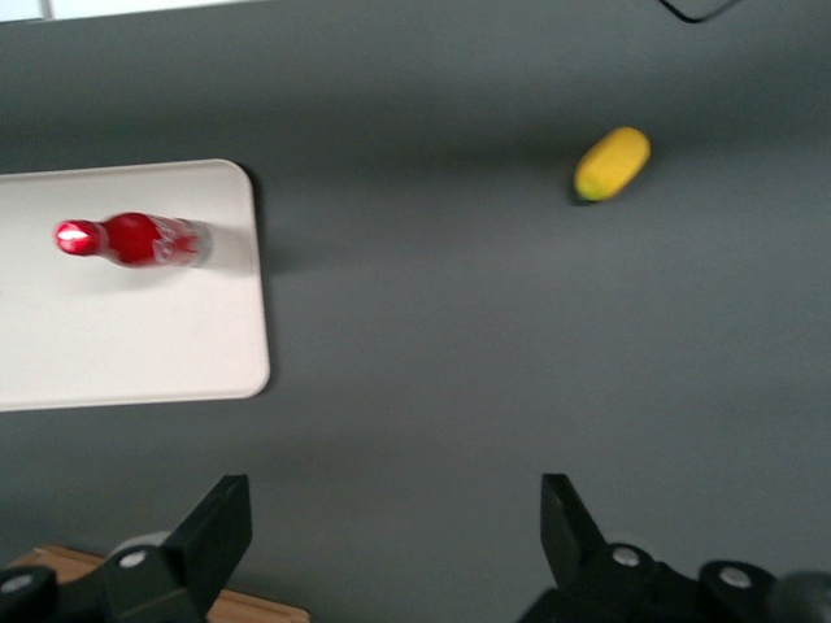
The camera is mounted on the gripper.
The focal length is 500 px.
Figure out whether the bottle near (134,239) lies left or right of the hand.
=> Left.
